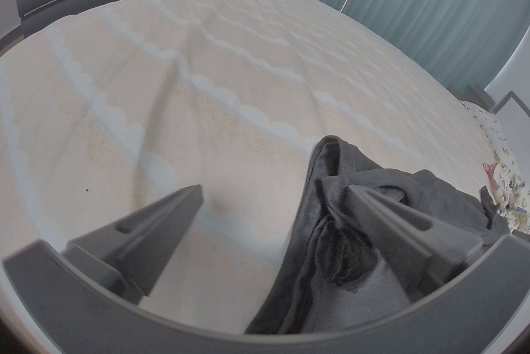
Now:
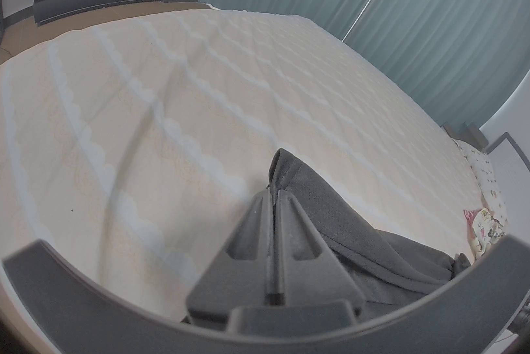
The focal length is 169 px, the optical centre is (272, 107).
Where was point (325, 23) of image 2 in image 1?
out of view
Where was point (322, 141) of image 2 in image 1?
[352, 91]
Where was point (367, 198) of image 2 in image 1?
[405, 142]
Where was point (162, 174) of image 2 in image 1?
[201, 128]
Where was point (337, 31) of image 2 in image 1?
[334, 2]
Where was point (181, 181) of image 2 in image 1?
[225, 133]
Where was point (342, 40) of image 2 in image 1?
[340, 10]
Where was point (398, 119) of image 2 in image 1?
[410, 78]
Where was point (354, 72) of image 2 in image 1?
[360, 37]
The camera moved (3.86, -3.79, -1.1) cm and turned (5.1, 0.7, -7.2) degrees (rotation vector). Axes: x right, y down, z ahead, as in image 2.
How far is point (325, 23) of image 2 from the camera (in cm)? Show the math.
Same point in image 1: out of view, so can't triangulate
Depth by eye ≈ 130.1 cm
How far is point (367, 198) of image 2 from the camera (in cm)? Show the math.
Same point in image 1: (405, 142)
Lens distortion: too large to triangulate
Depth by eye ≈ 19.6 cm
